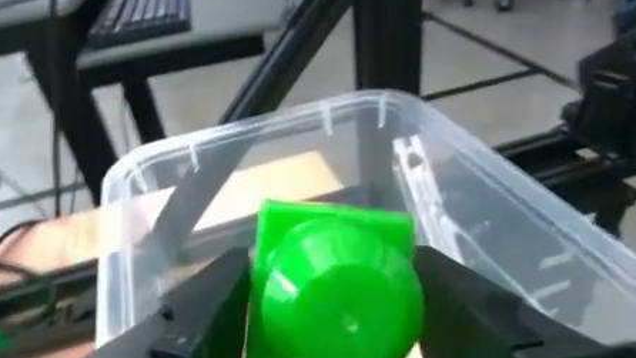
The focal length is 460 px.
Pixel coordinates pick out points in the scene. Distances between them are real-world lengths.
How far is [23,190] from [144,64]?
1618 millimetres

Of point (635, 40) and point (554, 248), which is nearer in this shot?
point (554, 248)

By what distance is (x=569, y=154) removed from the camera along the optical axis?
46.2 centimetres

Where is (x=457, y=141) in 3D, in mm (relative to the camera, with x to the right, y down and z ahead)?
(71, -19, 249)

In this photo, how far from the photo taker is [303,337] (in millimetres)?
77

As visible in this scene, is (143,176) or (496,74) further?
(496,74)

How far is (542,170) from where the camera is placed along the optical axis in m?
0.442

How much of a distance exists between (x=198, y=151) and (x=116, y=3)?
2.481 ft

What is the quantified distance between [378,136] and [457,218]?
0.080 metres

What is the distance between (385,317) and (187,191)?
231 mm

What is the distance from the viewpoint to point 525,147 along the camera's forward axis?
0.464 metres

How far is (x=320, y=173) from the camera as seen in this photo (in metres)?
0.315

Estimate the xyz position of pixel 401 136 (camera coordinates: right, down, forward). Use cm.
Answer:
(5.1, -2.6, 29.5)

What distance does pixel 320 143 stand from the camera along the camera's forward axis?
304 millimetres

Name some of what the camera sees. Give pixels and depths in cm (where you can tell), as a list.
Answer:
- clear bin [241, 151]
- green block [335, 310]: 7.7 cm

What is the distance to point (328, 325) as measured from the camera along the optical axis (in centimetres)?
7.7

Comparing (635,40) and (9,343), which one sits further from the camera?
(635,40)

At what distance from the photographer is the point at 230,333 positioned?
8.1 cm
